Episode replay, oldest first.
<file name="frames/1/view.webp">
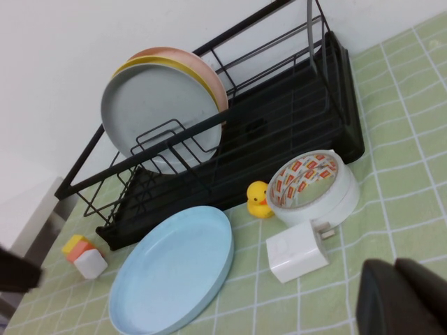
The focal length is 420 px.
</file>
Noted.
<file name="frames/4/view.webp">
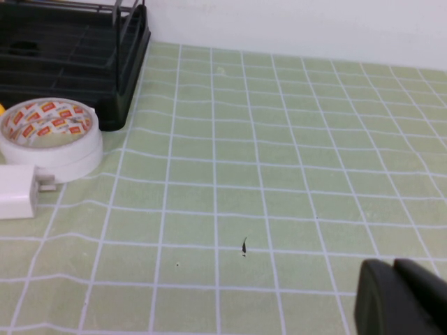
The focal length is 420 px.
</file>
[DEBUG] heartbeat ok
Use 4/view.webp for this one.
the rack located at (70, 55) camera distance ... 22.3 inches
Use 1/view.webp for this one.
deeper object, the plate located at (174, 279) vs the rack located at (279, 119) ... The rack
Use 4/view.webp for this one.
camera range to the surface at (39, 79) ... 19.1 inches
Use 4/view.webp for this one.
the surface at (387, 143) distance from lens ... 21.5 inches
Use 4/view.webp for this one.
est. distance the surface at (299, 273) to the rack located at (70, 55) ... 16.2 inches
